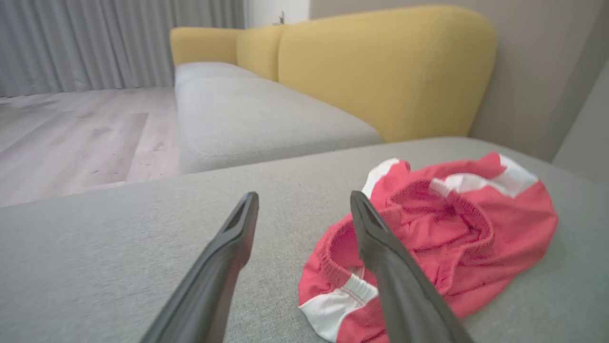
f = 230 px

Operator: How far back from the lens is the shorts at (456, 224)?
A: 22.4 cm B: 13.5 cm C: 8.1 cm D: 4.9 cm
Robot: A: 22.4 cm
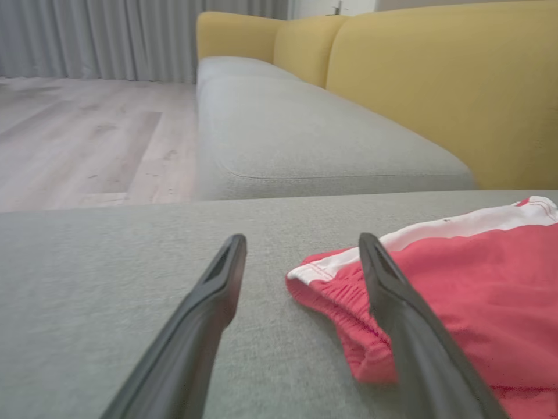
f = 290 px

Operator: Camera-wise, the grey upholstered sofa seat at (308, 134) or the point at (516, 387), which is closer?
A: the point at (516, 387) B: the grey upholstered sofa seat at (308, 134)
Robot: A: the point at (516, 387)
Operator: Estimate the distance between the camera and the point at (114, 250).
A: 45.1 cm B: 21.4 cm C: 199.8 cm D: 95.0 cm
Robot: B: 21.4 cm
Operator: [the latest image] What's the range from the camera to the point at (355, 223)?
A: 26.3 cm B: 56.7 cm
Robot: A: 26.3 cm
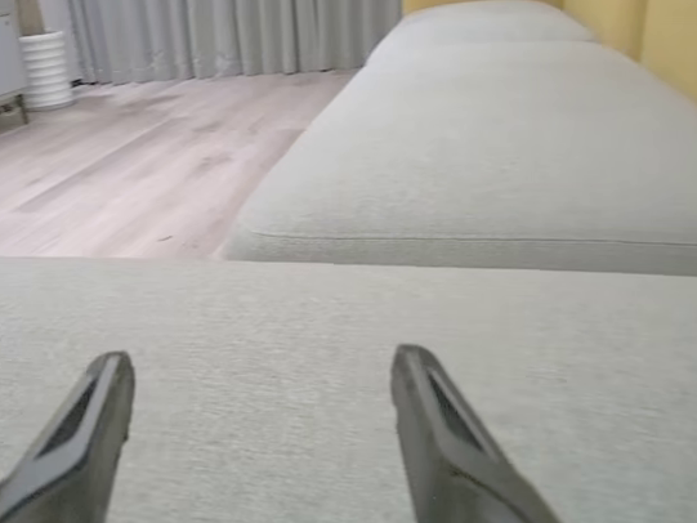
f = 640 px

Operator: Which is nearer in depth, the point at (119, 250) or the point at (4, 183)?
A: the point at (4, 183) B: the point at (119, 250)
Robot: B: the point at (119, 250)
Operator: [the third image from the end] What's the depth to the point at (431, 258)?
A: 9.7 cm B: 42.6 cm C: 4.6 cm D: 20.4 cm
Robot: D: 20.4 cm
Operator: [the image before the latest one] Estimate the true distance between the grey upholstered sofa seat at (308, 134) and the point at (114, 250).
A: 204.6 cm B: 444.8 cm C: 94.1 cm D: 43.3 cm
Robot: D: 43.3 cm
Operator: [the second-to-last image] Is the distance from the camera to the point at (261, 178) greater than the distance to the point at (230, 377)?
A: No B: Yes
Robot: B: Yes
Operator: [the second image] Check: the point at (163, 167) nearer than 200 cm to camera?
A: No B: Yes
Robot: B: Yes
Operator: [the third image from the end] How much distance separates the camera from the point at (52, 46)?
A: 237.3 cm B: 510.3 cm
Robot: A: 237.3 cm
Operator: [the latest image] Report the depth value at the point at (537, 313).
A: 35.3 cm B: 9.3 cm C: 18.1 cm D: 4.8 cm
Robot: A: 35.3 cm
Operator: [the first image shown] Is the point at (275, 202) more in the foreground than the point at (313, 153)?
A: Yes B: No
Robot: A: Yes
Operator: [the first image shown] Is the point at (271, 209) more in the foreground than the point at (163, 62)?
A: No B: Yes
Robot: B: Yes
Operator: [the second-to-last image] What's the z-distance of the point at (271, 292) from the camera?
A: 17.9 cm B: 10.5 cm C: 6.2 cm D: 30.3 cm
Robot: A: 17.9 cm
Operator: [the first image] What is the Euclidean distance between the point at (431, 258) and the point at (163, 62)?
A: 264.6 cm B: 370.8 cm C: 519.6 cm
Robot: B: 370.8 cm
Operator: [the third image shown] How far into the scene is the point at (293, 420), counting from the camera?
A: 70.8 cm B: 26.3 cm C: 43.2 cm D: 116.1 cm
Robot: B: 26.3 cm
